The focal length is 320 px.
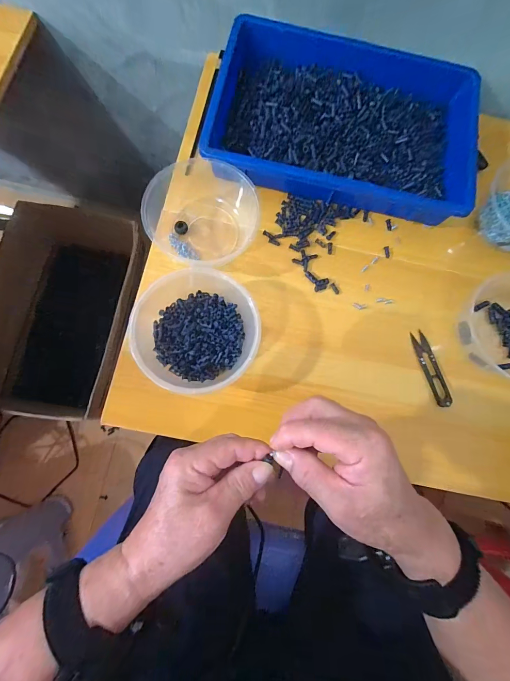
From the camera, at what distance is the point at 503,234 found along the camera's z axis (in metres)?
0.444

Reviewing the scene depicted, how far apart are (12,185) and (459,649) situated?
1333 mm

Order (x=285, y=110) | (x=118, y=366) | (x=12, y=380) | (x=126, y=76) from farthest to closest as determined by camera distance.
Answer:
1. (x=12, y=380)
2. (x=126, y=76)
3. (x=285, y=110)
4. (x=118, y=366)

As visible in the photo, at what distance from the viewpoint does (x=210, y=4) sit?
48.0cm

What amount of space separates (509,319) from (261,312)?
33.8cm

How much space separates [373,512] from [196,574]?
263mm

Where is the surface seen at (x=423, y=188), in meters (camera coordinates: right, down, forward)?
(0.241, -0.218, 0.459)

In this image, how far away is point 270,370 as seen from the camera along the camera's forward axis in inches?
16.42

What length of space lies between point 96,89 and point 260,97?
1.273 ft

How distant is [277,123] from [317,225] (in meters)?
0.150

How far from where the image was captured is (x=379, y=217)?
466 millimetres

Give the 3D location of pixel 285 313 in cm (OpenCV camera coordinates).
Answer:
(4.1, -3.6, 43.2)

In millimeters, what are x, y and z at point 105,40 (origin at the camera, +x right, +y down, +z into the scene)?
(-253, -507, 542)

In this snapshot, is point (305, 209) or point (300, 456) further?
point (305, 209)

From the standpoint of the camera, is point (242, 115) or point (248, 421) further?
point (242, 115)

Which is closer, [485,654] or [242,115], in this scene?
[485,654]

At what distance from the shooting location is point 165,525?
8.83 inches

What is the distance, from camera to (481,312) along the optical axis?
1.444 feet

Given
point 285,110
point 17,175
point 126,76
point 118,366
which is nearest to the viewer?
point 118,366

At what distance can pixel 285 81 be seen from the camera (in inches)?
18.18

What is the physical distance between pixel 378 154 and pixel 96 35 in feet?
1.674

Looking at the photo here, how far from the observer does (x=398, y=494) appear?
223 millimetres

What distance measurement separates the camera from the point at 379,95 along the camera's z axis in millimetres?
483
